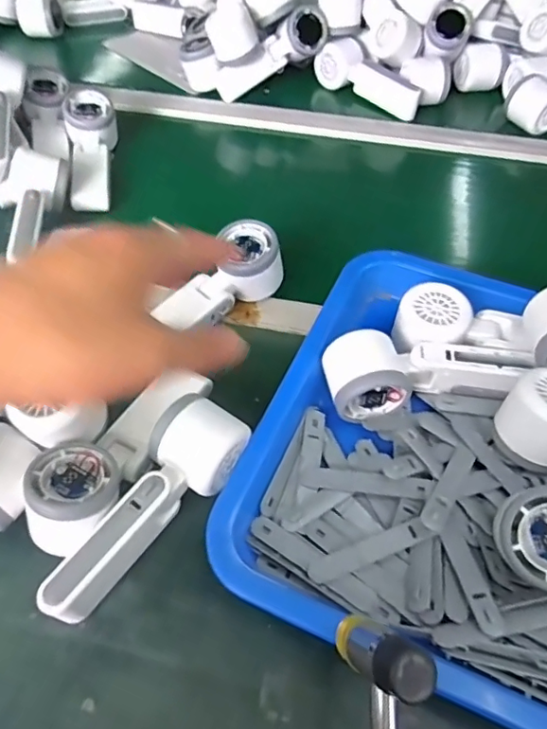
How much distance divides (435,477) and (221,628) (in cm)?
17.3

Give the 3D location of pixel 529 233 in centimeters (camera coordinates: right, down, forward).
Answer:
(84.1, -43.0, 175.4)

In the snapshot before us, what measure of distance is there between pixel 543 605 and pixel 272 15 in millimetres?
753

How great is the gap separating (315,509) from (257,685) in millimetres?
113

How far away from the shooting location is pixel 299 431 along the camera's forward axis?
0.408 meters

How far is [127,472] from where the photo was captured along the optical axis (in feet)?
1.253

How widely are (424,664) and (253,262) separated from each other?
1.091 feet

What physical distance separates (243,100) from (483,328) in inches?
20.41

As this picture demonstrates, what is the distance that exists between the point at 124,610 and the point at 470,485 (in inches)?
9.72

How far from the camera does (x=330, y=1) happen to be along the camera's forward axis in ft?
2.464

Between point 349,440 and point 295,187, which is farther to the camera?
point 295,187

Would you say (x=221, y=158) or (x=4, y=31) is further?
(x=4, y=31)

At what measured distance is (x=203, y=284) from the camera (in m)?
0.483

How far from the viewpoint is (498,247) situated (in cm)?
187.1

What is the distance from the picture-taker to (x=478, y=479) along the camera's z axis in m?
0.378

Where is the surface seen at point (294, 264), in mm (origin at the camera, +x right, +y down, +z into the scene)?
(43, -204, 1091)

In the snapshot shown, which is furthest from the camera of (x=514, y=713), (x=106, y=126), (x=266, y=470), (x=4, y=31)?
(x=4, y=31)

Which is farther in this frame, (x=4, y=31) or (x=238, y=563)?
(x=4, y=31)

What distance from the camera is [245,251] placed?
47.9 cm

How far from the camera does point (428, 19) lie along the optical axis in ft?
2.391

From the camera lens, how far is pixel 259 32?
2.411ft

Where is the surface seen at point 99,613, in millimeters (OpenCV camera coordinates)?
(-112, 160, 344)

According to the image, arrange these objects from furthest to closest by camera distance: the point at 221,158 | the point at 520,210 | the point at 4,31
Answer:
1. the point at 520,210
2. the point at 4,31
3. the point at 221,158
